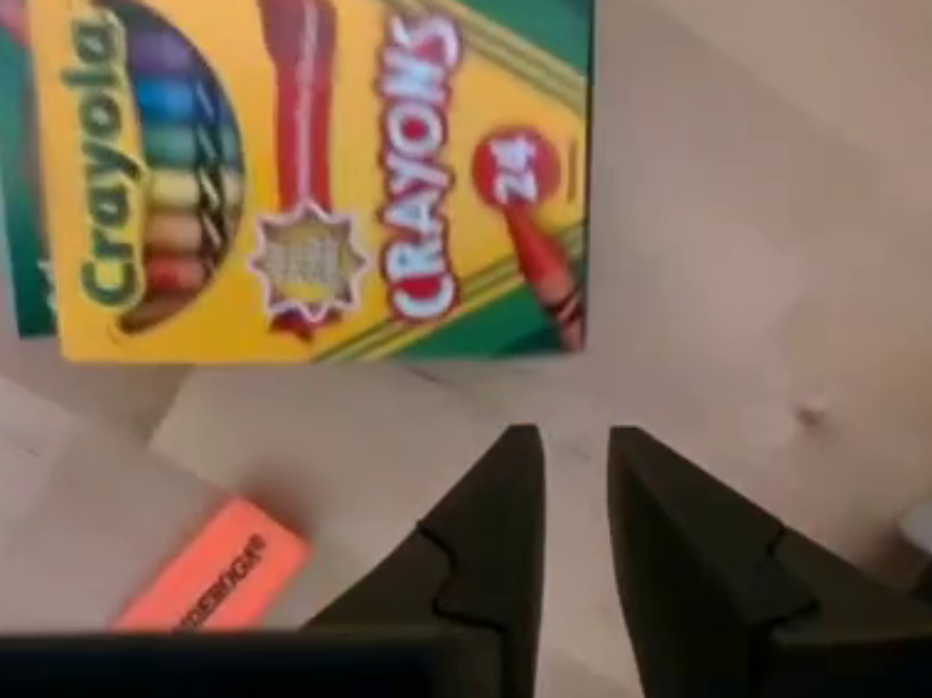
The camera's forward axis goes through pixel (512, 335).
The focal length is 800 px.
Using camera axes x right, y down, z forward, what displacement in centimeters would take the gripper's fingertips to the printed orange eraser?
(-7.4, 3.8, 6.3)
